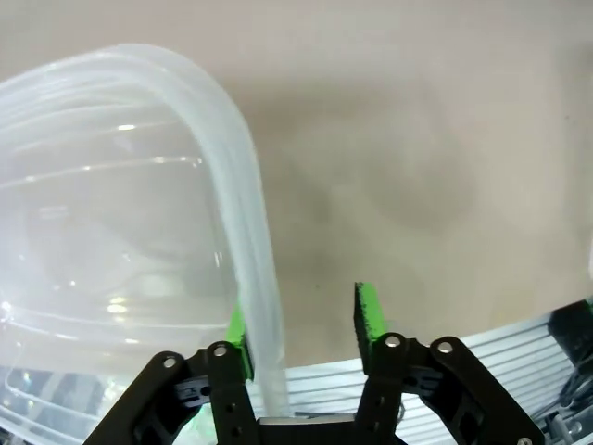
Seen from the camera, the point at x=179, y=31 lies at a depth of 14.5 cm.
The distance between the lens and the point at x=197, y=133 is 16.2 cm.
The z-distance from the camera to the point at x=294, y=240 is 19.3 cm.
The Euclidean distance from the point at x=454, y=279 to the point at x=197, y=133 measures 17.8 cm.
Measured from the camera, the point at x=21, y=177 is 17.8 cm away.
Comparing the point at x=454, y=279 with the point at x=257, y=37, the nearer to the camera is the point at x=257, y=37.
